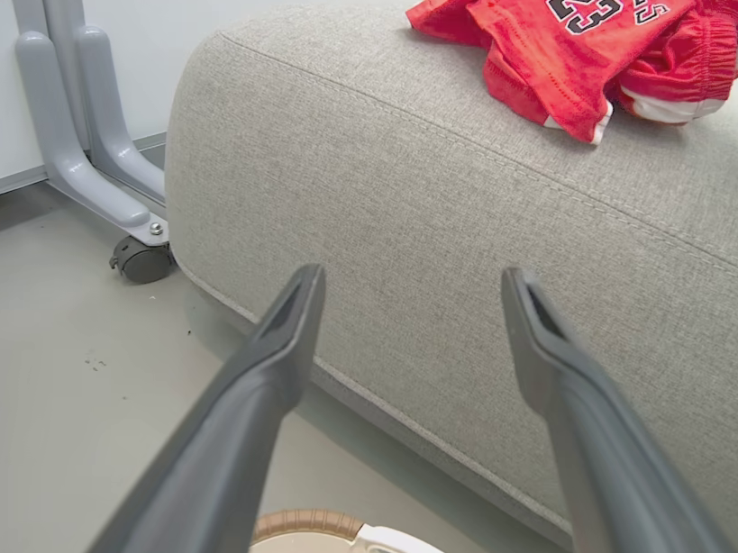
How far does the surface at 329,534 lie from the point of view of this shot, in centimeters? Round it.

The camera is 25 centimeters from the surface at 329,534.

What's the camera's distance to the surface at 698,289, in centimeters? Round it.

Roughly 21 centimeters from the viewpoint.

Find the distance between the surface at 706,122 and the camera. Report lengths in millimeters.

Its depth is about 273 millimeters.

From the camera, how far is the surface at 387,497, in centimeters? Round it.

Its depth is about 41 centimeters.

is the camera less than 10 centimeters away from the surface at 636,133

No.

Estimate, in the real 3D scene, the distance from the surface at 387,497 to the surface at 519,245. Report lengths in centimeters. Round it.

29 centimeters or so.

